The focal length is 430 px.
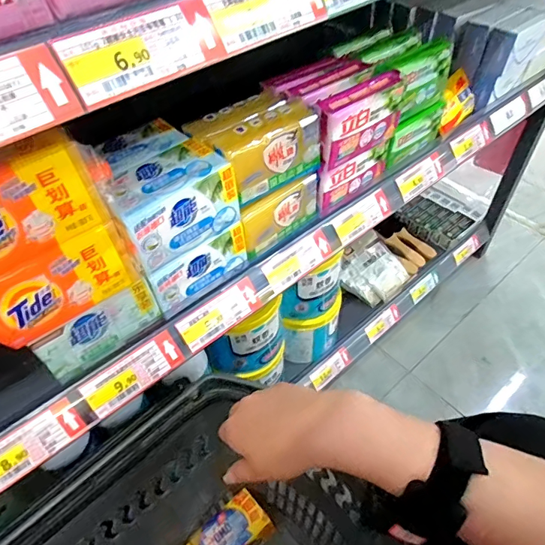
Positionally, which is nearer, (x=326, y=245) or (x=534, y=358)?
(x=326, y=245)

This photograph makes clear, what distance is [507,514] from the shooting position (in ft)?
0.81

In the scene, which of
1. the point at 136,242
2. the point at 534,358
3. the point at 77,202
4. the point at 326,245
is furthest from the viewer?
the point at 534,358

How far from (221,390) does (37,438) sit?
0.18m

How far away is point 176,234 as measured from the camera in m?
0.36

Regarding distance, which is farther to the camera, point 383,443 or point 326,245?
point 326,245

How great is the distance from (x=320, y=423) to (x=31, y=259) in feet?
0.76

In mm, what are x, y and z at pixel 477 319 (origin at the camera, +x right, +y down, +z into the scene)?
(474, 108, 983)

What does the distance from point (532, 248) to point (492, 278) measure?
0.20 m

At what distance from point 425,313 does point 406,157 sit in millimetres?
468

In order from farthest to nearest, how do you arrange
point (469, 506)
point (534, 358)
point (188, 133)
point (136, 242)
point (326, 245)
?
point (534, 358) > point (326, 245) > point (188, 133) > point (136, 242) > point (469, 506)

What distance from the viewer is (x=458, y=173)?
1392mm

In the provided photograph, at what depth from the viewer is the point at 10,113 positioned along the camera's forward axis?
0.697 feet

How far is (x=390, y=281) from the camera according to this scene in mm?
875

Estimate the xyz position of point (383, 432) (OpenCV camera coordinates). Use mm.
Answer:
(72, 104, 276)

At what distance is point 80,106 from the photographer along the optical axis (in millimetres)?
229

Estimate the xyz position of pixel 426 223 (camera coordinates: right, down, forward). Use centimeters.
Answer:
(35.7, -11.4, 98.5)

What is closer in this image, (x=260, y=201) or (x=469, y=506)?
(x=469, y=506)

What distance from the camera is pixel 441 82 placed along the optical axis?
1.749 ft

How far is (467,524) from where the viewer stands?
0.839 ft

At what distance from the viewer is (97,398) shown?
39.2 centimetres

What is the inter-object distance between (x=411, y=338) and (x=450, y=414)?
6.61 inches

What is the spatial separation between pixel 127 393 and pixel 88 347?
60 mm
